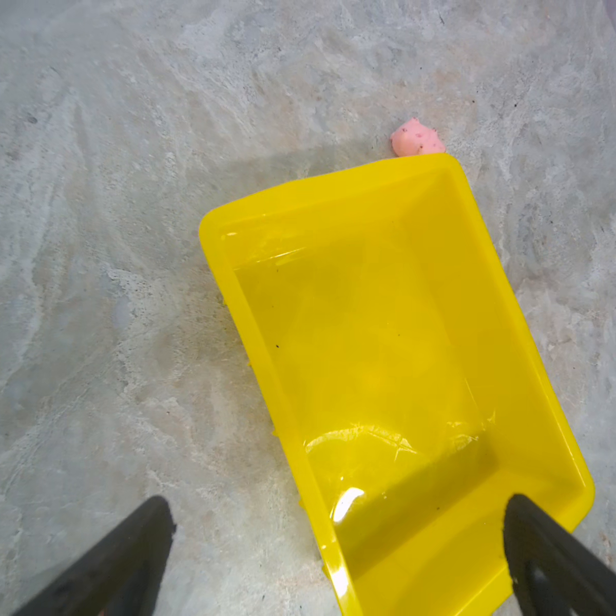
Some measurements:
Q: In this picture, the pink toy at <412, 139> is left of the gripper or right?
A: Right
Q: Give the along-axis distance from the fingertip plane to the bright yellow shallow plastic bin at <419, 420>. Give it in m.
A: 0.145 m
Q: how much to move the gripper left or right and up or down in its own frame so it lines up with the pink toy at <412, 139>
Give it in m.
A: 0.066 m right and 0.080 m up
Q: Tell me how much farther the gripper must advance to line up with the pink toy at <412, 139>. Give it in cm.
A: 26.1 cm
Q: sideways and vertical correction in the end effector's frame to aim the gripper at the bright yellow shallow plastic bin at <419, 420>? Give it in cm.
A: 6.5 cm right and 10.3 cm down
